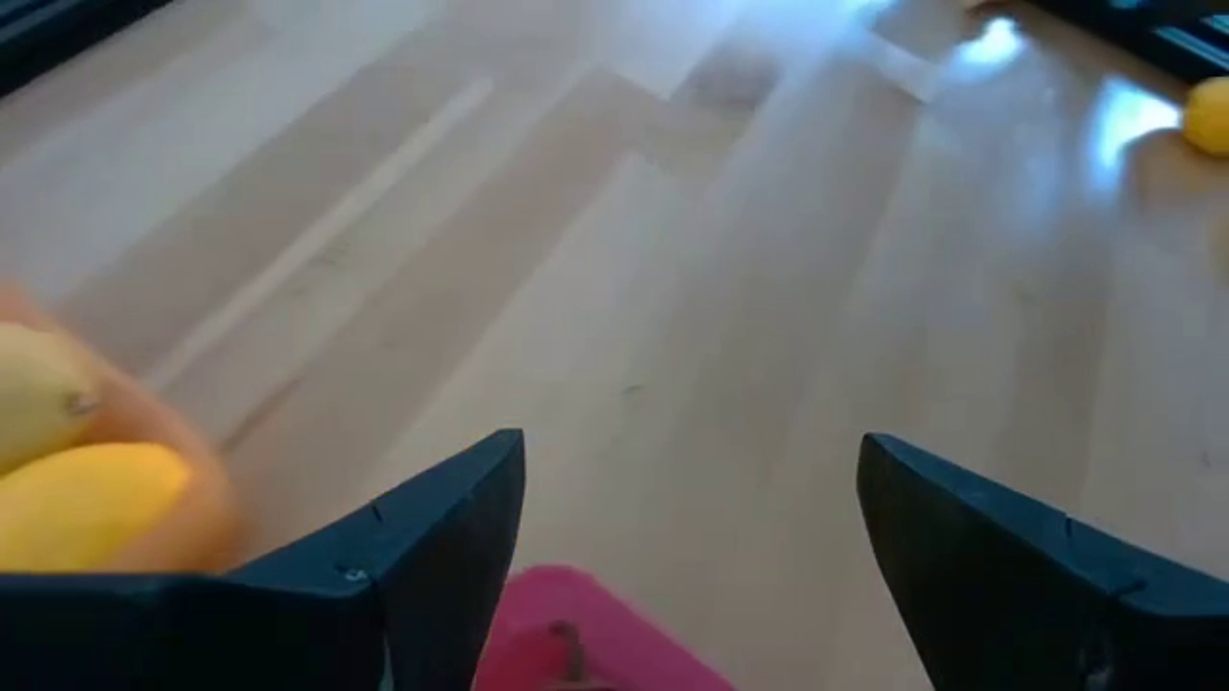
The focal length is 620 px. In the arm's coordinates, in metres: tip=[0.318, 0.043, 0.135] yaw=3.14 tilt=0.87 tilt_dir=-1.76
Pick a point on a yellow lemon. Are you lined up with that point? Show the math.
Yellow lemon: at (87, 498)
Where the gripper would land if it went straight down: (577, 568)
Error right in the picture: about -0.139 m
Error up in the picture: about 0.010 m
Picture right, in the arm's axes = (cos(yaw), sin(yaw)) = (cos(3.14), sin(3.14)) = (-1.000, 0.002)
Picture up, in the arm's axes = (-sin(yaw), cos(yaw)) = (-0.002, -1.000)
Move = error right * picture right + error up * picture up = -0.139 * (-1.000, 0.002) + 0.010 * (-0.002, -1.000) = (0.139, -0.010) m
Target = tip + move = (0.318, 0.043) + (0.139, -0.010) = (0.457, 0.033) m
Length of the move = sqrt(0.139^2 + (-0.010)^2) = 0.139 m
Lined up (within 0.02 m)? 0.139 >= 0.02, so no
